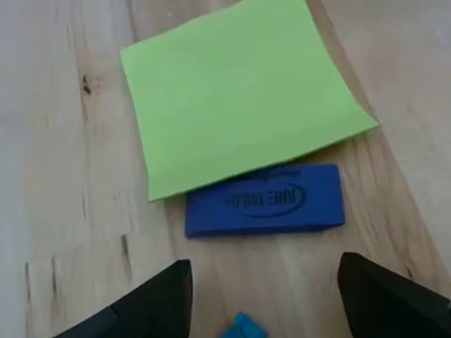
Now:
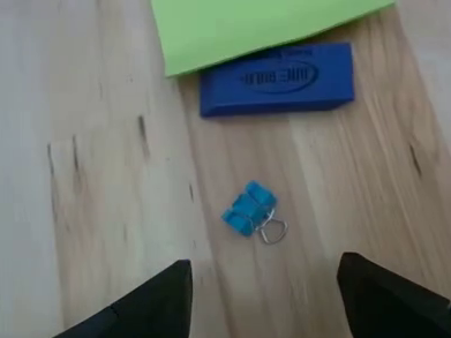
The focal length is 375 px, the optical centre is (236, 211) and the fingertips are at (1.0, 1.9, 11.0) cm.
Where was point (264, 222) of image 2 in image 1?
out of view
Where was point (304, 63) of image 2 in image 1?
[291, 185]
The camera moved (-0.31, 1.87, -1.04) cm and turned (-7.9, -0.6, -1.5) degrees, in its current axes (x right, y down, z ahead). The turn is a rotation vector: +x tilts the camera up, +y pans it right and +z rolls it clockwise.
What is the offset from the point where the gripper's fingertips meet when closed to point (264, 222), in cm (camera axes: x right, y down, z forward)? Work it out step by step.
In image 1: out of view, so can't triangulate
Depth by eye ≈ 9.5 cm
Right of the camera = (x - centre x) * depth / focal length = (264 - 236) * 9.5 / 375 = 0.7 cm
Down from the camera = (y - centre y) * depth / focal length = (222 - 211) * 9.5 / 375 = 0.3 cm
From the fingertips = (right, down, depth) - fingertips = (0.7, 0.3, 9.5) - (1.0, 1.9, 11.0) = (-0.3, -1.6, -1.5) cm
Would the fingertips close on that exact spot? no
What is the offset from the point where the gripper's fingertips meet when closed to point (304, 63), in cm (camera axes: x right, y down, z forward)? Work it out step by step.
In image 1: (291, 185)
Lens distortion: small
With the camera's turn undone = (291, 185) rotated by (7.9, 0.6, 1.5) degrees = (297, 134)
Parallax in y = 134 - 63 = 71 px
Pixels from centre = 134 - 211 = -77 px
Depth = (focal length * move down - pixels from centre * move ahead) / parallax = (375 * 1.87 - (-77) * (-1.04)) / 71 = (701.25 - 80.08) / 71 = 621.17 / 71 = 8.7 cm
Right of the camera = (x - centre x) * depth / focal length = (304 - 236) * 8.7 / 375 = 1.6 cm
Down from the camera = (y - centre y) * depth / focal length = (63 - 211) * 8.7 / 375 = -3.4 cm
From the fingertips = (right, down, depth) - fingertips = (1.6, -3.4, 8.7) - (1.0, 1.9, 11.0) = (0.6, -5.3, -2.3) cm
Would the fingertips close on that exact spot? no
